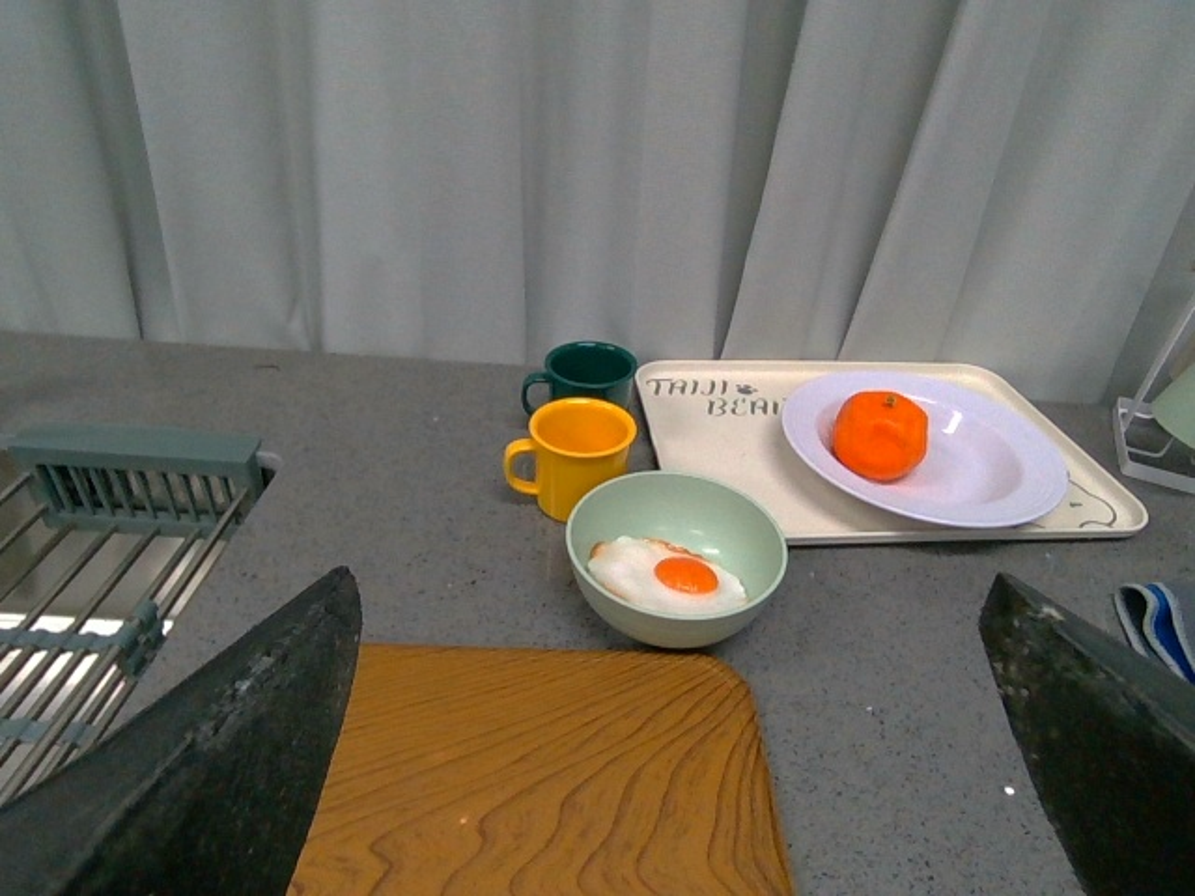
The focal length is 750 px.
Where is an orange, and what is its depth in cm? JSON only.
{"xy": [878, 435], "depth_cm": 58.3}
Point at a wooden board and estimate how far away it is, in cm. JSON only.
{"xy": [544, 773], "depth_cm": 36.8}
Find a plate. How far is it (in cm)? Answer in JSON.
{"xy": [990, 476], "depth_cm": 62.8}
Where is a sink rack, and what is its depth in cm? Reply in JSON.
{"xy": [112, 542], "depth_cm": 60.3}
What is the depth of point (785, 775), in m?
0.39
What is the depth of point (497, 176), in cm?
65.7
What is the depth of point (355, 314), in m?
0.74
